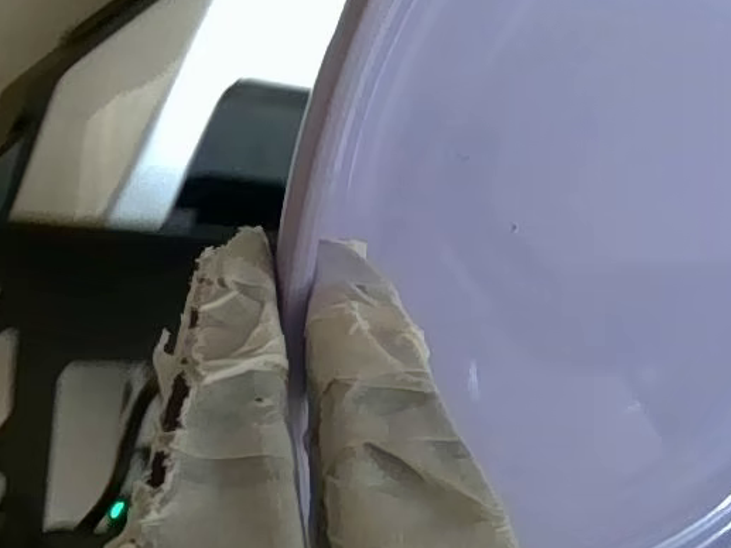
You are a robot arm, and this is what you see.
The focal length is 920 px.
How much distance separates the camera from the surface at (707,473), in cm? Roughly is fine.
22 cm.
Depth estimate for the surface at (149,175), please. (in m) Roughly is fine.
0.51 m.
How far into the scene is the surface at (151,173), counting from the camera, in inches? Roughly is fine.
20 in.
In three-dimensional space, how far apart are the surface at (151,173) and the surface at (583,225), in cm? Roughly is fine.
37 cm.
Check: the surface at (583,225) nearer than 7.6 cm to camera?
No.
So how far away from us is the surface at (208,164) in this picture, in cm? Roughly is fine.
53 cm.
